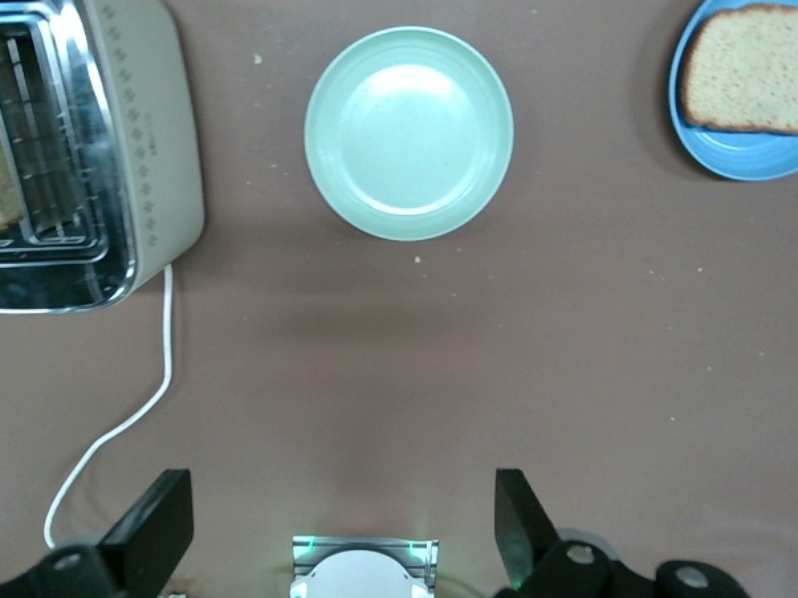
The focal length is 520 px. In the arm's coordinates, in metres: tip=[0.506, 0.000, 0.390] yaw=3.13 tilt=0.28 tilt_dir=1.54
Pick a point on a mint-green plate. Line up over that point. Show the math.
Mint-green plate: pixel (410, 126)
Going straight down, the gripper lands at: (369, 212)
Offset right in the image ≈ 0.042 m
Offset up in the image ≈ 0.082 m
Image right, in the arm's axes = (cos(yaw), sin(yaw)) = (cos(3.13), sin(3.13)) = (-1.000, 0.012)
Image up, in the arm's axes = (-sin(yaw), cos(yaw)) = (-0.012, -1.000)
Move = offset right × image right + offset up × image up = 0.042 × (-1.000, 0.012) + 0.082 × (-0.012, -1.000) = (-0.043, -0.081) m
Target = tip + move = (0.506, 0.000) + (-0.043, -0.081) = (0.463, -0.081) m
Length of the move = √((-0.043)² + (-0.081)²) = 0.092 m
Lined up before moving (within 0.02 m)? 0.092 ≥ 0.02, so no
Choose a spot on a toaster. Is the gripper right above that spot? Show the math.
Toaster: pixel (69, 53)
Going straight down, the gripper lands at: (369, 212)
Offset right in the image ≈ -0.181 m
Offset up in the image ≈ 0.143 m
Image right, in the arm's axes = (cos(yaw), sin(yaw)) = (cos(3.13), sin(3.13)) = (-1.000, 0.012)
Image up, in the arm's axes = (-sin(yaw), cos(yaw)) = (-0.012, -1.000)
Move = offset right × image right + offset up × image up = -0.181 × (-1.000, 0.012) + 0.143 × (-0.012, -1.000) = (0.179, -0.145) m
Target = tip + move = (0.506, 0.000) + (0.179, -0.145) = (0.685, -0.145) m
Length of the move = √(0.179² + (-0.145)²) = 0.230 m
Lined up (within 0.02 m)? 0.230 ≥ 0.02, so no
